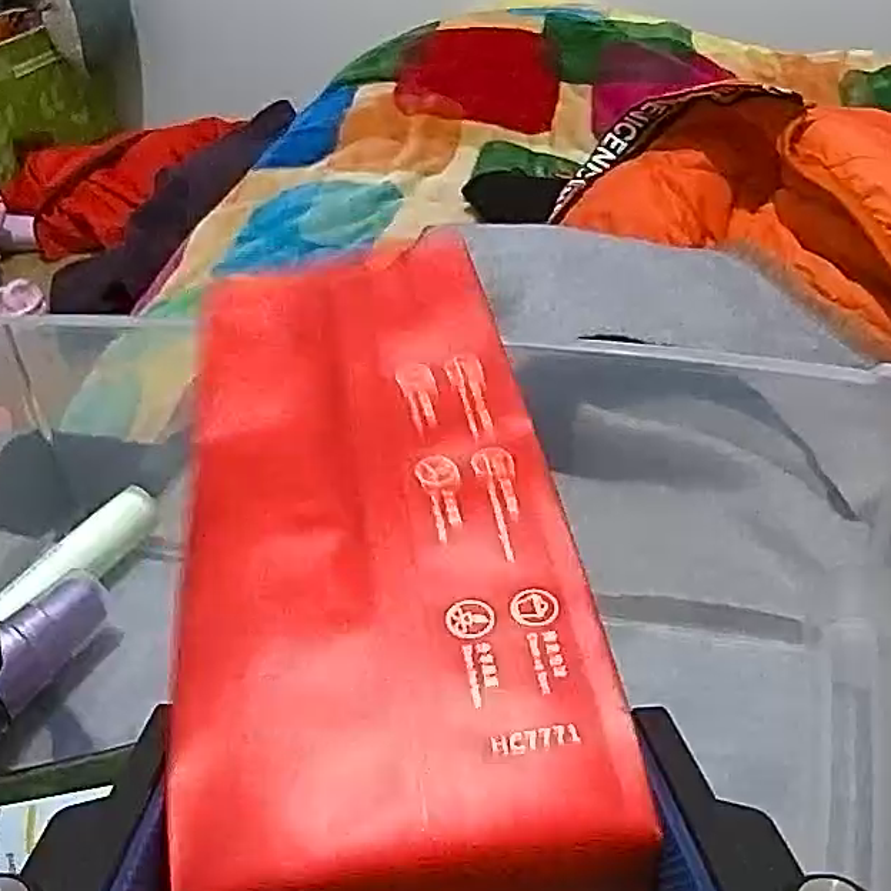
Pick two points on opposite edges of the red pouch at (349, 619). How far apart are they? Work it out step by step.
Actual size ≈ 5.3 cm
Opposite edges: (176, 642), (585, 588)
Apparent size = √((585 - 176)² + (642 - 588)²) = 413 px
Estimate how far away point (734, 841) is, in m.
0.083
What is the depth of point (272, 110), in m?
1.070
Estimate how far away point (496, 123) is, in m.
0.724
